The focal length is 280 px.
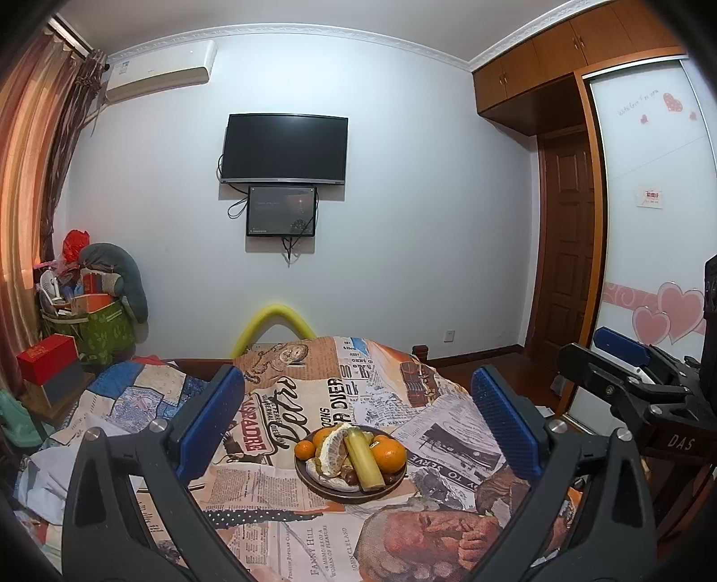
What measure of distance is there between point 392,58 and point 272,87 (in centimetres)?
90.9

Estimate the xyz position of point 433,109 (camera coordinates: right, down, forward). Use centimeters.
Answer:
(53.6, -131.2, 165.4)

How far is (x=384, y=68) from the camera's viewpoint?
4.920ft

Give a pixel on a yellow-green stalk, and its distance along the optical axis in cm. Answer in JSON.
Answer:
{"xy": [365, 459], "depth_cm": 36.7}

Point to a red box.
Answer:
[45, 365]

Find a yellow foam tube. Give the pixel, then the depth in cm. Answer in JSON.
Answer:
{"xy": [275, 310], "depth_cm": 159.3}

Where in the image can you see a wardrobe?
[650, 224]

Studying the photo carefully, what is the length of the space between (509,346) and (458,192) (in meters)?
1.493

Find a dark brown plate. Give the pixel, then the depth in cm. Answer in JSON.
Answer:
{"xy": [339, 495], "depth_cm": 32.8}

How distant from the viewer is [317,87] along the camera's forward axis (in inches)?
56.11

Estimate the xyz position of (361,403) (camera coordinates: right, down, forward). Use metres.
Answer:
(0.003, 0.288, 0.652)

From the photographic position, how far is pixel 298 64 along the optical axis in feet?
4.421

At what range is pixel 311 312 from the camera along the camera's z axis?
170.1cm

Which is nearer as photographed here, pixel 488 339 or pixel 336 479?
pixel 336 479

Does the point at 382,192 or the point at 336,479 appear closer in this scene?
the point at 336,479

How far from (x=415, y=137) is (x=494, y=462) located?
1.864 meters

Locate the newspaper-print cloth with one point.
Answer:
(287, 528)

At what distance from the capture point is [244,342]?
1.571m

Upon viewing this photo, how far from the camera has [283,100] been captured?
1.389 m

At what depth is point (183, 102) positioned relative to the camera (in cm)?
119.9

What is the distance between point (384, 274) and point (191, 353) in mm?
1379

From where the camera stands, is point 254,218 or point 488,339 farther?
point 488,339

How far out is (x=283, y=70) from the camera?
1.336 meters
